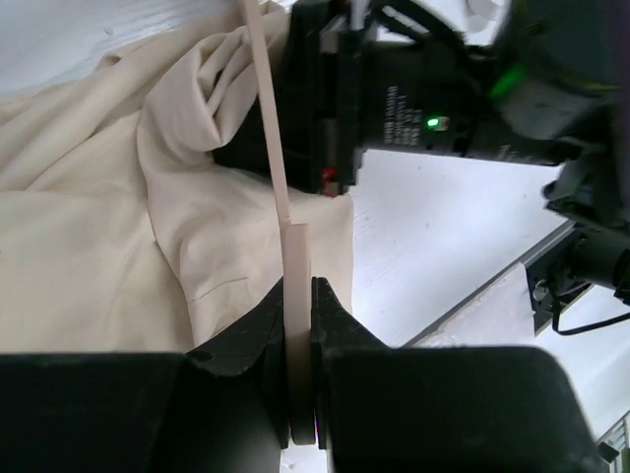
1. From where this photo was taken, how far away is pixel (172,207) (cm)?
26.8 cm
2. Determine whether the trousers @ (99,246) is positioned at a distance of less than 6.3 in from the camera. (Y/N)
N
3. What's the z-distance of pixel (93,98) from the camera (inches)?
9.4 in
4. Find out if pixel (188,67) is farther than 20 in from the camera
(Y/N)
N
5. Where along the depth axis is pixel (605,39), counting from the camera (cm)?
11.2 cm
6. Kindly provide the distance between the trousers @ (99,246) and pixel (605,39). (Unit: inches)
10.9 in
